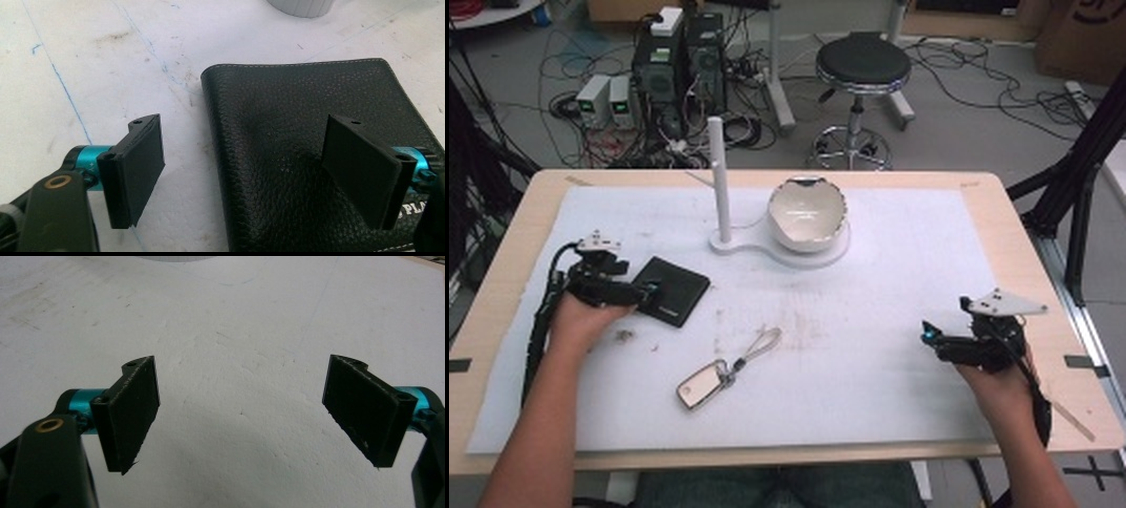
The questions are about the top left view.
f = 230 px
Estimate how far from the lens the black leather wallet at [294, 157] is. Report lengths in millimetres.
102mm
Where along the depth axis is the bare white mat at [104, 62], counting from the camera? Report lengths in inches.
5.4in
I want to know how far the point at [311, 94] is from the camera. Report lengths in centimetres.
12.0cm
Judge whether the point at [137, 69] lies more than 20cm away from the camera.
no
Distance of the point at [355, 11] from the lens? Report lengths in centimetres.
18.9cm
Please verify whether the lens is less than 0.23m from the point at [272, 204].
yes
